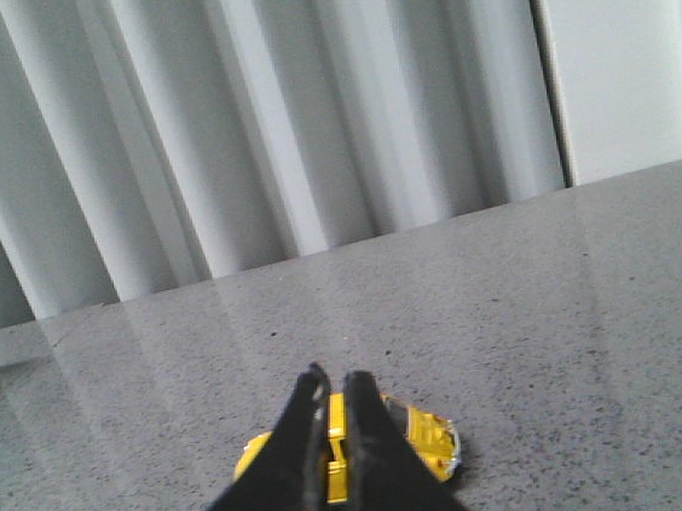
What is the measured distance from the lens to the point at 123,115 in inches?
27.08

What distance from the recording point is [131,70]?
0.66m

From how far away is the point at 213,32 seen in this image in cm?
64.9

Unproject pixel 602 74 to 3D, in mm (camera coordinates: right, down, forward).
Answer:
(260, -180, 599)

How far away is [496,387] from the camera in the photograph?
32.6 centimetres

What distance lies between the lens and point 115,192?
2.292 ft

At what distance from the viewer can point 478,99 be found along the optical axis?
0.65 m

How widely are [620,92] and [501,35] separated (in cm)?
13.2

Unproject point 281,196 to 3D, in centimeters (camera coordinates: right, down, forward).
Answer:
(-7.0, -7.0, 69.3)

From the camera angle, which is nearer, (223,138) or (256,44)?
(256,44)

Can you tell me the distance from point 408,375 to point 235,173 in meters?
0.41

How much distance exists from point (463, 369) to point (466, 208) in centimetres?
35.7

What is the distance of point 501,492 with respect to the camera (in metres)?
0.25

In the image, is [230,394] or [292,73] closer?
[230,394]

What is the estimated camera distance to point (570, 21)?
0.59m

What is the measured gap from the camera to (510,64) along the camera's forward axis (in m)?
0.61

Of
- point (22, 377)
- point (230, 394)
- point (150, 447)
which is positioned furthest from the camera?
point (22, 377)

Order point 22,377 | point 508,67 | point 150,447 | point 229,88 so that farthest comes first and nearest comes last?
1. point 229,88
2. point 508,67
3. point 22,377
4. point 150,447

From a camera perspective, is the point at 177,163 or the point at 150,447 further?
the point at 177,163

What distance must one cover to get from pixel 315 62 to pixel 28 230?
0.40 metres

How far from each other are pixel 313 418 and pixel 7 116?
735mm

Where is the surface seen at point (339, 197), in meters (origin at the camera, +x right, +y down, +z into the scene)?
(-0.002, -0.067, 0.684)

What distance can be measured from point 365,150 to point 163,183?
24.5cm
